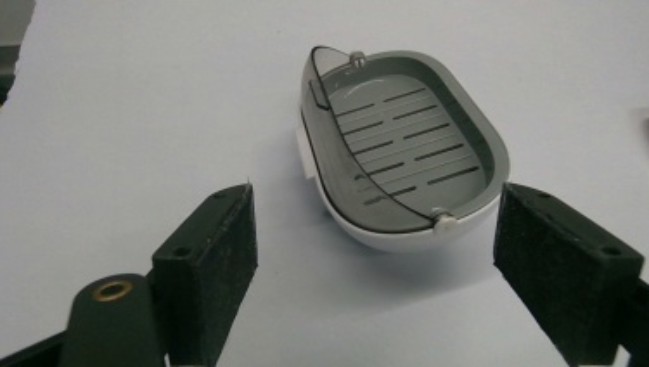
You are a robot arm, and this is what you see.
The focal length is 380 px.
Q: Could you check if the soap dish at (404, 153) is closer to the camera than 0.47 metres? Reply YES or NO.
A: YES
Q: distance from camera to pixel (362, 134), in meters? Just the number.
A: 0.207
Q: Let me know the depth of pixel (578, 142). In meters, please. Just the number.
A: 0.262
